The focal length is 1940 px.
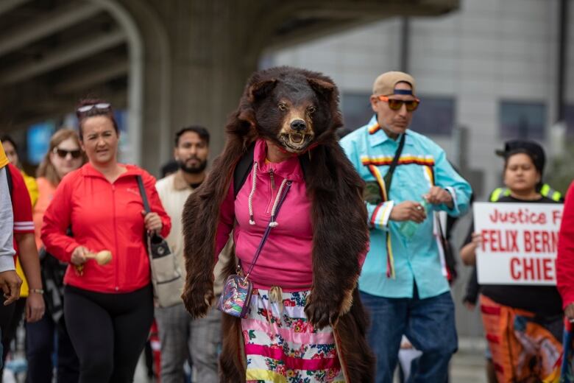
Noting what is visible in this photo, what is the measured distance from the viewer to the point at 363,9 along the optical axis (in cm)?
3650

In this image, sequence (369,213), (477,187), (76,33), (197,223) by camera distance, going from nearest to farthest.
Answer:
(197,223), (369,213), (477,187), (76,33)

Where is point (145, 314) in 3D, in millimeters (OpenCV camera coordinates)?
(-914, 791, 12550)

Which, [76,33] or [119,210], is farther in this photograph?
[76,33]

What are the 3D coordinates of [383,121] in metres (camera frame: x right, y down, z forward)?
(0.64, -0.46, 12.92)

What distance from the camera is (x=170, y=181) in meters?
15.9

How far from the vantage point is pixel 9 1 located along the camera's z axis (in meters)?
42.4

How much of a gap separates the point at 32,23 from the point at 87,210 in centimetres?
3821

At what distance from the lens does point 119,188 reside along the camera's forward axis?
42.0ft

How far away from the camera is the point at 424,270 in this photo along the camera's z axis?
12564 millimetres

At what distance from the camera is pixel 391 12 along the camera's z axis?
37.2 meters

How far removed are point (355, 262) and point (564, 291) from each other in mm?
3403

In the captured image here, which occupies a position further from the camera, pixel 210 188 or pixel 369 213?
pixel 369 213

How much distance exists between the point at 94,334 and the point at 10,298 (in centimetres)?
156

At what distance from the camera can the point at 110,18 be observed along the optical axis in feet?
165

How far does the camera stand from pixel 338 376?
9882 millimetres

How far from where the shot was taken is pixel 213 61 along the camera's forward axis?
33167 millimetres

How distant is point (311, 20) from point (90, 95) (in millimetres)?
34300

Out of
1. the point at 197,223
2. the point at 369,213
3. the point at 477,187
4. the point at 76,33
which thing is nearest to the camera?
the point at 197,223

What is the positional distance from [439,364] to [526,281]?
8.20 ft

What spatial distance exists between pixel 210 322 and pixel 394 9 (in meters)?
22.2

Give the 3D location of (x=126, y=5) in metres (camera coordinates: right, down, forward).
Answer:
(-2.71, -3.15, 32.98)

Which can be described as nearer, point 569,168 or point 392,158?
point 392,158
